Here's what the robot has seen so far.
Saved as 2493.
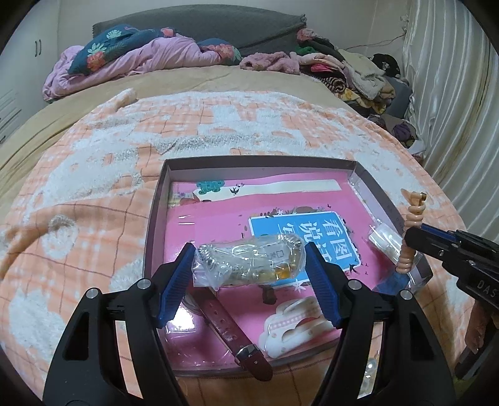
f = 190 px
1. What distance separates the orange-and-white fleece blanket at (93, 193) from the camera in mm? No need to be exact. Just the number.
206
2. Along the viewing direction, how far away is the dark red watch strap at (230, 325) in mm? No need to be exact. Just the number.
103
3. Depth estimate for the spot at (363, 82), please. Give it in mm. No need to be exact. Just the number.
1155
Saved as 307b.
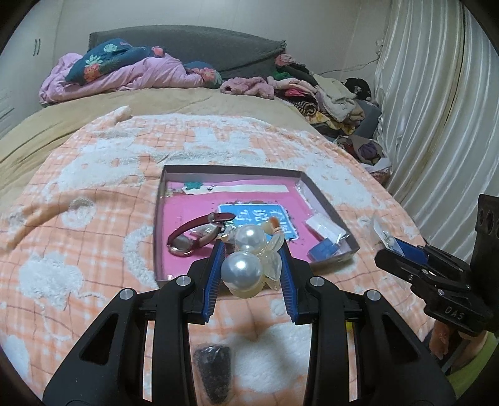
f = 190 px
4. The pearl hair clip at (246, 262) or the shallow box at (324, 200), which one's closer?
pearl hair clip
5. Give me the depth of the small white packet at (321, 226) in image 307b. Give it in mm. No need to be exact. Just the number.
319
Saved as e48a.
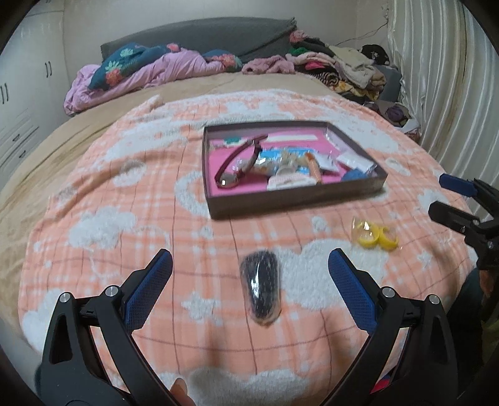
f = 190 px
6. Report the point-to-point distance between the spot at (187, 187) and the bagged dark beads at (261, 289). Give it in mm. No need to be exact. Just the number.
197
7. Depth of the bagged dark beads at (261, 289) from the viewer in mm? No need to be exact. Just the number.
166
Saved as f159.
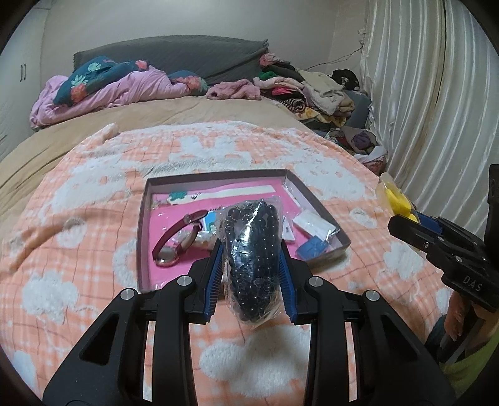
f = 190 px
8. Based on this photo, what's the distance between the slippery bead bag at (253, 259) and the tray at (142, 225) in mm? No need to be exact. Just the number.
222
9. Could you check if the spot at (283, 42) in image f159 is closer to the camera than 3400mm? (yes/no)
Yes
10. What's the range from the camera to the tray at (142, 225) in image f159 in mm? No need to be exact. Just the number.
249
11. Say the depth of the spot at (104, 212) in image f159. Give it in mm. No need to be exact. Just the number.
264
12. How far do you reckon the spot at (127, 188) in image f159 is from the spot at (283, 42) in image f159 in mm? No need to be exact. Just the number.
2294
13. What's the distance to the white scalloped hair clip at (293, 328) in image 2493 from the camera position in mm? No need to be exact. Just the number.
119
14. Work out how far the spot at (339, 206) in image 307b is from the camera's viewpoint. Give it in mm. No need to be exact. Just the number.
420
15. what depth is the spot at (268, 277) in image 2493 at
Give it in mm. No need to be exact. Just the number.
104
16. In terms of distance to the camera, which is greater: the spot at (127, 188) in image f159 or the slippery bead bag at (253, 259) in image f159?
spot at (127, 188) in image f159
